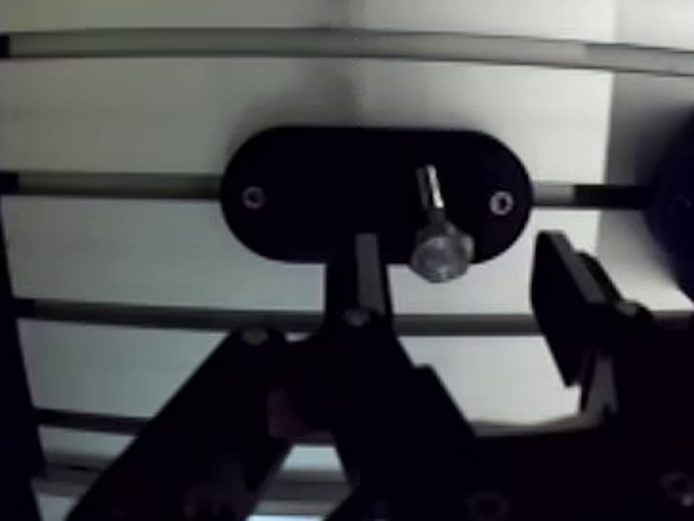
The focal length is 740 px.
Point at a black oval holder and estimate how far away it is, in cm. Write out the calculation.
Location: (317, 182)
Opposite edges: (220, 194), (532, 194)
Apparent size = 532 - 220 = 312 px
Actual size: about 10.4 cm
Depth = focal length * actual size / apparent size = 740 * 10.4 / 312 = 24.7 cm
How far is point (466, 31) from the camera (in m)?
0.235
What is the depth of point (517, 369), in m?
0.269
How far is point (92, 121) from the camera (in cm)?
24.4
